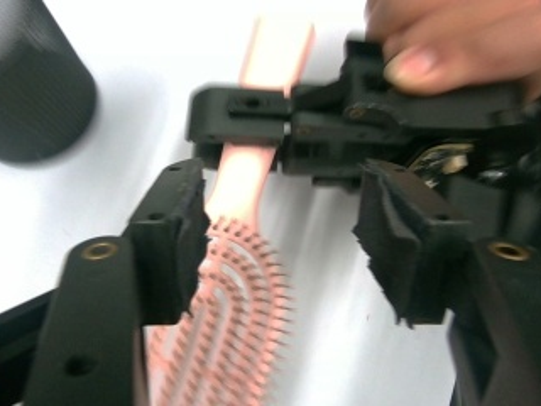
A string stretched from point (278, 148) to point (538, 298) would measure 4.4 inches.
Judging by eye, point (538, 298) is 2.4 inches from the camera.
How much farther point (247, 83) is than point (484, 273) from the camera: 3.7 inches.
